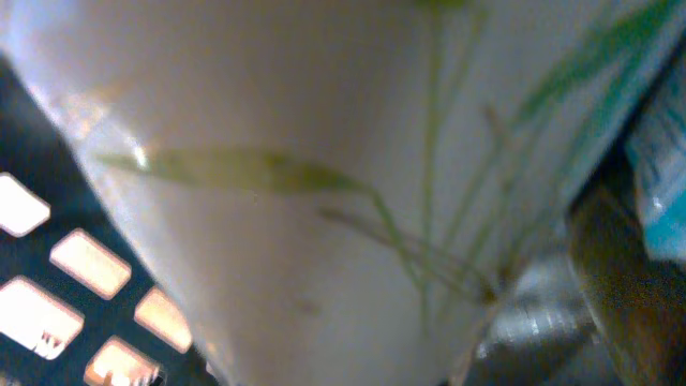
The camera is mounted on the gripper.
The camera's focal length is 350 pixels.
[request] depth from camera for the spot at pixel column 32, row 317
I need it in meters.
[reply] 0.108 meters.
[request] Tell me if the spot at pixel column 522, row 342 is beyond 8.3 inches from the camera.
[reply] Nope.
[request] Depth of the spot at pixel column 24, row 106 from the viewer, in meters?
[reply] 0.119 meters.
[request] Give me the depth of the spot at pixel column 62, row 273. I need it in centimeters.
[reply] 11.8 centimeters.
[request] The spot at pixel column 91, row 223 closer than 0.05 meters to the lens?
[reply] Nope.
